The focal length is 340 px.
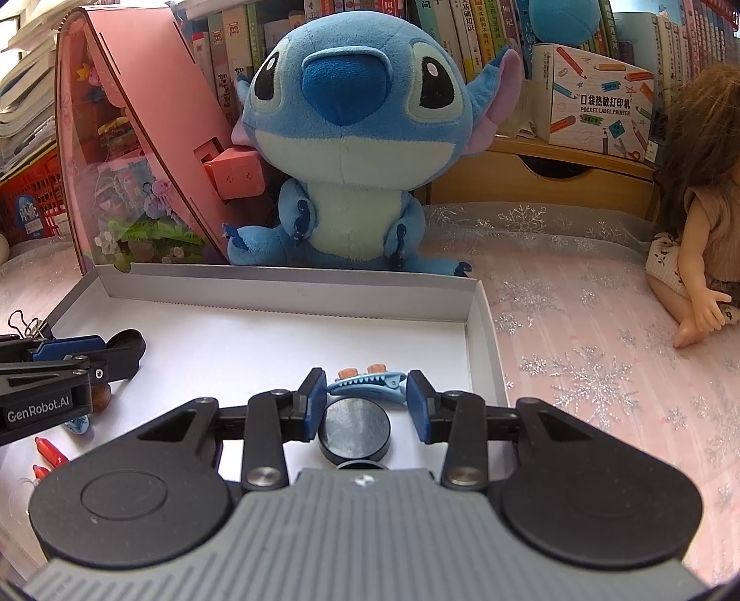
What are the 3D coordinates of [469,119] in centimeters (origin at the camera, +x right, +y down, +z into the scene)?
(6.3, -10.8, 18.7)

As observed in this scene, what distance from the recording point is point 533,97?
26.3 cm

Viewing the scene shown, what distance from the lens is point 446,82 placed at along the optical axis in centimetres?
16.8

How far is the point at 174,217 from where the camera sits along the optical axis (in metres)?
0.23

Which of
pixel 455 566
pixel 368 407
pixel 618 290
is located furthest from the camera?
pixel 618 290

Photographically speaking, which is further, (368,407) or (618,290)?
(618,290)

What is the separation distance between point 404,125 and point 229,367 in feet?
0.55

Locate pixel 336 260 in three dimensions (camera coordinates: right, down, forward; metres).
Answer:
(-0.019, -0.022, 0.215)

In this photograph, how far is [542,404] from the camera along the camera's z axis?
83mm

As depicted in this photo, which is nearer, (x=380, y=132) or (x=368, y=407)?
(x=368, y=407)

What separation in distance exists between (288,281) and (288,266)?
16 millimetres

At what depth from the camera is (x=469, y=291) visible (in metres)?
0.19

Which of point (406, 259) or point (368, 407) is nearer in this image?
point (368, 407)

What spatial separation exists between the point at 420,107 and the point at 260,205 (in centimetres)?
14.6

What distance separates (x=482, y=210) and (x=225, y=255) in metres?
0.21

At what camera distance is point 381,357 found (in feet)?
0.62

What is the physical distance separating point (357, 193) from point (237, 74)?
0.693 ft

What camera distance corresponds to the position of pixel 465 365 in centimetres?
18.1

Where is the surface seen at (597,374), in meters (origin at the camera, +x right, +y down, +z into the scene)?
(0.139, 0.048, 0.169)

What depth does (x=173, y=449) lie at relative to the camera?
58mm

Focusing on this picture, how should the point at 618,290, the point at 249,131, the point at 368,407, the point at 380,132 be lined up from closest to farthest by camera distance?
the point at 368,407
the point at 380,132
the point at 249,131
the point at 618,290

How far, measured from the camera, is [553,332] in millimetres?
199

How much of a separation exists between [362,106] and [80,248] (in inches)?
11.22
